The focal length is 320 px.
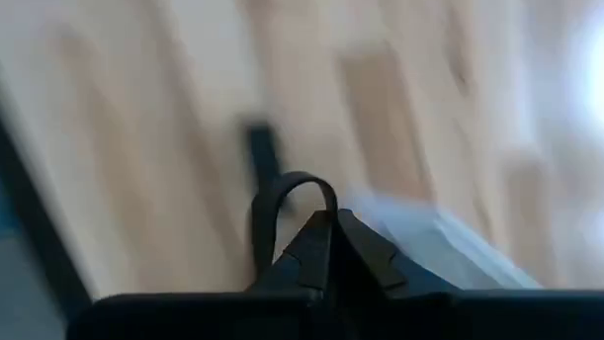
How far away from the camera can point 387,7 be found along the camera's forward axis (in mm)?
197

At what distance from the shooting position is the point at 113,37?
0.176m

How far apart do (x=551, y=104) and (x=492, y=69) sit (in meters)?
0.054

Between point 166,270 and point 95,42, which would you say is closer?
point 95,42

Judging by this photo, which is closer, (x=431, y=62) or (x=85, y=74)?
(x=85, y=74)

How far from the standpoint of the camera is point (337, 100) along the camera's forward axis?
0.658 ft

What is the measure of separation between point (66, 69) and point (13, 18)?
33 millimetres

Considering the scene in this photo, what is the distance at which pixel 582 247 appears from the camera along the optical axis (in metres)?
0.249

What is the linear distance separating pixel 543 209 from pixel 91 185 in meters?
0.308

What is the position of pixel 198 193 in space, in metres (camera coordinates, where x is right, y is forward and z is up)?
(-0.063, 0.196, -0.014)

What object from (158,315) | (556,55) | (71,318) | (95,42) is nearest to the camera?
(158,315)

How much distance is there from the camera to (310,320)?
0.035m

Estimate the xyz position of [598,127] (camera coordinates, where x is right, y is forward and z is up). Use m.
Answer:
(0.219, 0.234, 0.031)

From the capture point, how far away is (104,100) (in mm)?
180

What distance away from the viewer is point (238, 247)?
0.674 ft

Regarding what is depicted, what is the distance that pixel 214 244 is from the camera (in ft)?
0.665

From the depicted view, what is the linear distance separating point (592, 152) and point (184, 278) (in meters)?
0.305

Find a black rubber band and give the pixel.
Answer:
(288, 187)
